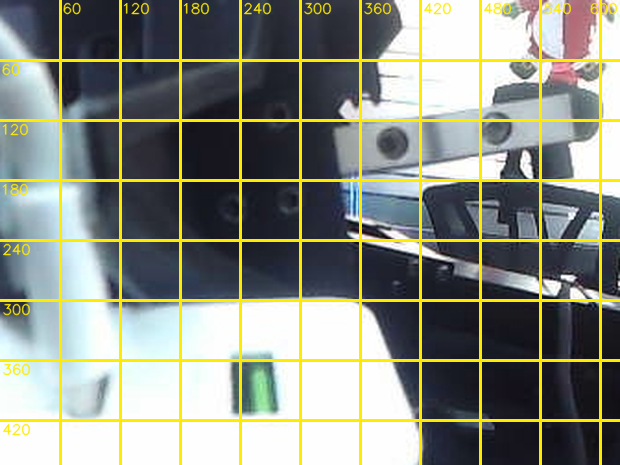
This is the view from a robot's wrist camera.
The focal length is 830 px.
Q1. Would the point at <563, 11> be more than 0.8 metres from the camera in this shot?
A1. yes

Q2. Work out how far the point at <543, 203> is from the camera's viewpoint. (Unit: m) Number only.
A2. 1.94

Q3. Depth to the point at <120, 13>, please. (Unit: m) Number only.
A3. 0.16

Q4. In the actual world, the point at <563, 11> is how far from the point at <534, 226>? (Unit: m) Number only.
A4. 0.49

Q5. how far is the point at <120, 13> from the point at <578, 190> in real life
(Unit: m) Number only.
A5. 1.88

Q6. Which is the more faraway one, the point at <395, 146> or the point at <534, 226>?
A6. point at <534, 226>

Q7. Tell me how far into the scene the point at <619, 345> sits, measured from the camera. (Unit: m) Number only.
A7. 0.29

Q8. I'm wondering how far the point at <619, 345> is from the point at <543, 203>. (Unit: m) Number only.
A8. 1.71

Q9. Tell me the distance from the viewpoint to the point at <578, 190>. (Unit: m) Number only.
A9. 1.93

